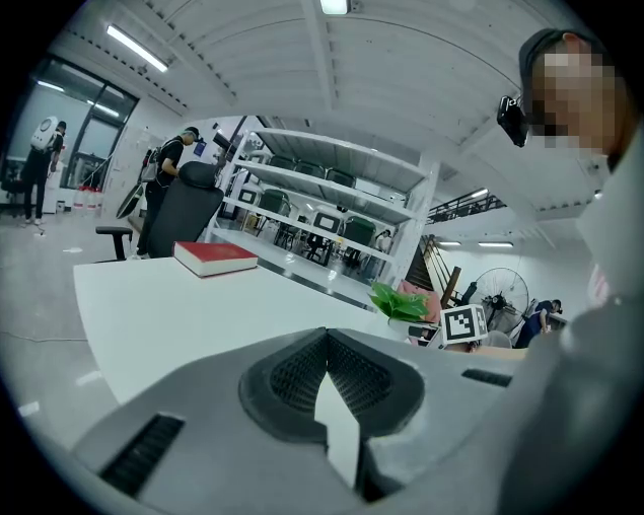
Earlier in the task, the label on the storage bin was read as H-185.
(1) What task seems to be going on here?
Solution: Someone seems to be working with a gripper at a white table, though the exact task isn't clear.
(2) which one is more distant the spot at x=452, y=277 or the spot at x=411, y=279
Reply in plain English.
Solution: Of the two, the spot at x=452, y=277 and the spot at x=411, y=279, the farther is the spot at x=411, y=279.
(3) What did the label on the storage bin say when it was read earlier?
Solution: The label on the storage bin said H-185.
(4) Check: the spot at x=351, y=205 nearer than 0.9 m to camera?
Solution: No.
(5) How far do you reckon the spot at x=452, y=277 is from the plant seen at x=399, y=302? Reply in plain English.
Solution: In the real scene, the spot at x=452, y=277 and the plant seen at x=399, y=302 are separated by 4.23 m, point to point.
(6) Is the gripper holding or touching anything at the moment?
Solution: No, the gripper doesn't appear to be holding anything.
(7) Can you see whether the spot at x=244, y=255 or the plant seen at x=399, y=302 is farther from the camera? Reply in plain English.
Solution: Checking the spot at x=244, y=255 against the plant seen at x=399, y=302, the farther from the camera turns out to be the spot at x=244, y=255.
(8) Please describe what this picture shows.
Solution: A wide-angle view over a gripper shows a white table with a red book and a green plant, in a bright workshop with shelves, an office chair and several people.
